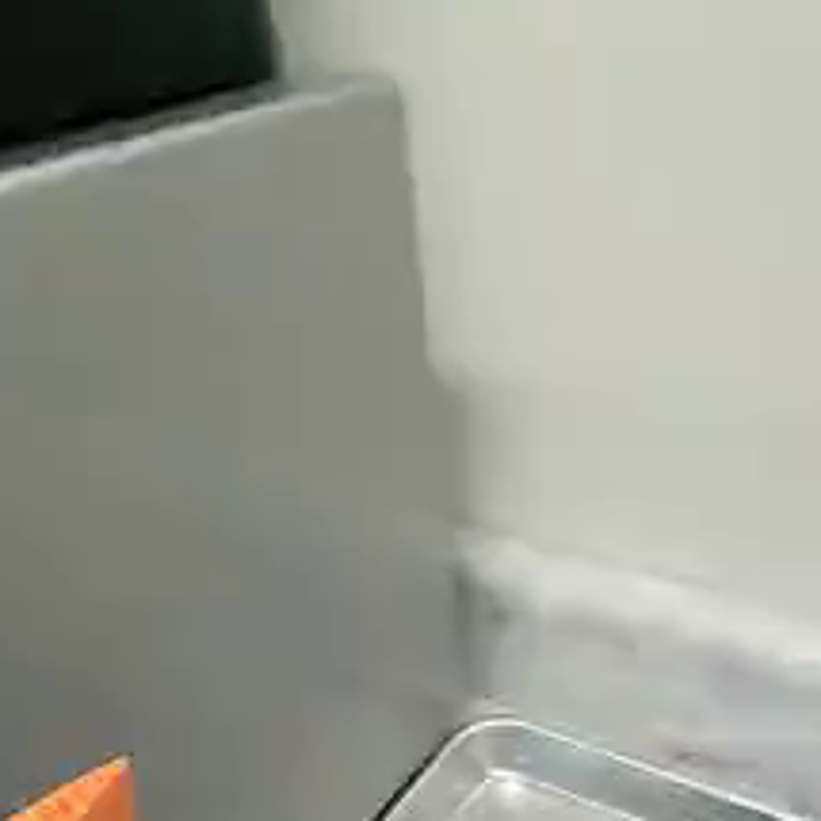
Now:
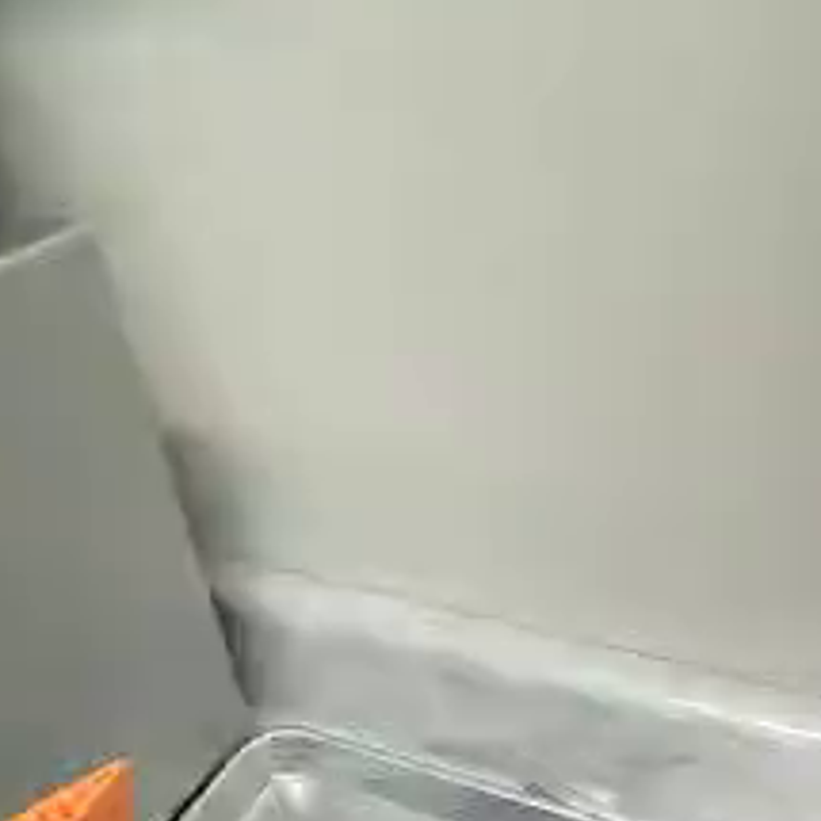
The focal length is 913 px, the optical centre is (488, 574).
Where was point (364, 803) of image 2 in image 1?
[600, 813]
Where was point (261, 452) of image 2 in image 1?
[517, 394]
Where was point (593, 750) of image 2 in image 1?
out of view
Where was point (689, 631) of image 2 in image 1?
out of view
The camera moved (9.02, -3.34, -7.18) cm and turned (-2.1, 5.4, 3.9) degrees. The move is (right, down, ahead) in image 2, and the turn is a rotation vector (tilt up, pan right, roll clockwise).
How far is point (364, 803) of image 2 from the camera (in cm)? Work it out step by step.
Same point in image 1: (600, 813)
Lens distortion: small
With the camera's turn undone = (600, 813) rotated by (2.1, -5.4, -3.9) degrees = (527, 771)
Shift in x = 527 - 364 = 163 px
Pixels from centre = 527 - 488 = 39 px
Depth = (focal length * move right - pixels from centre * move ahead) / shift = (913 * 9.02 - 39 * (-7.18)) / 163 = (8235.26 - (-280.02)) / 163 = 8515.28 / 163 = 52.2 cm
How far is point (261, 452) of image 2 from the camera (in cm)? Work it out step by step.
Same point in image 1: (517, 394)
Lens distortion: small
With the camera's turn undone = (517, 394) rotated by (2.1, -5.4, -3.9) degrees = (417, 360)
Shift in x = 417 - 261 = 156 px
Pixels from centre = 417 - 488 = -71 px
Depth = (focal length * move right - pixels from centre * move ahead) / shift = (913 * 9.02 - (-71) * (-7.18)) / 156 = (8235.26 - 509.78) / 156 = 7725.48 / 156 = 49.5 cm
